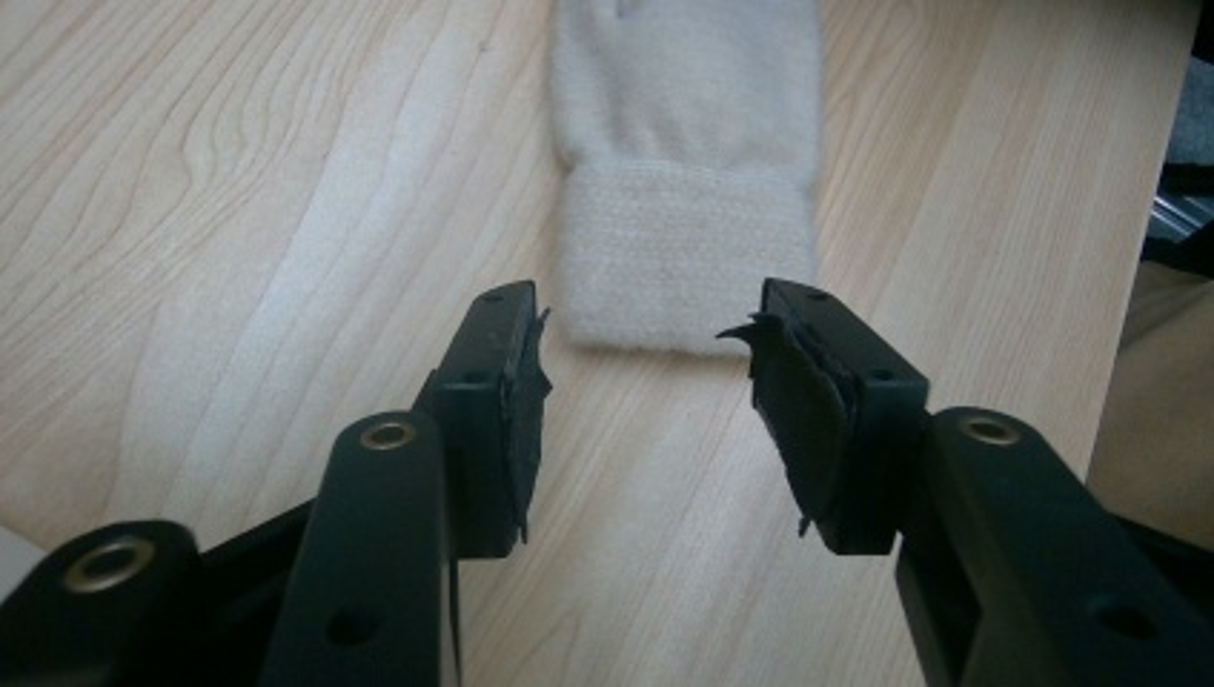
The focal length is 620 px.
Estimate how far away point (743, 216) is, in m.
0.186
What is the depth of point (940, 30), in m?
0.239
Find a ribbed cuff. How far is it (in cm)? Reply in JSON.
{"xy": [688, 259], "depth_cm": 17.9}
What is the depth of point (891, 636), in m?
0.170
